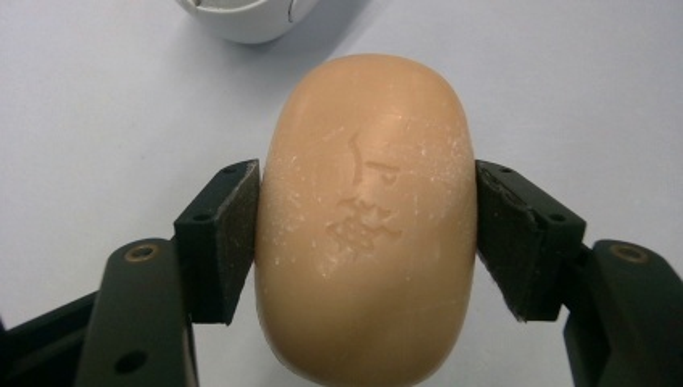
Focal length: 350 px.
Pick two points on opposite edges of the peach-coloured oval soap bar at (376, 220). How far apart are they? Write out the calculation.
Real size: about 5.8 cm
Opposite edges: (257, 216), (475, 224)
Apparent size = sqrt((475 - 257)^2 + (224 - 216)^2) = 218 px
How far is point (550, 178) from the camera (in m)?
0.194
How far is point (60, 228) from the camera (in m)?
0.192
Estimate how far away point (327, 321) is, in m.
0.078
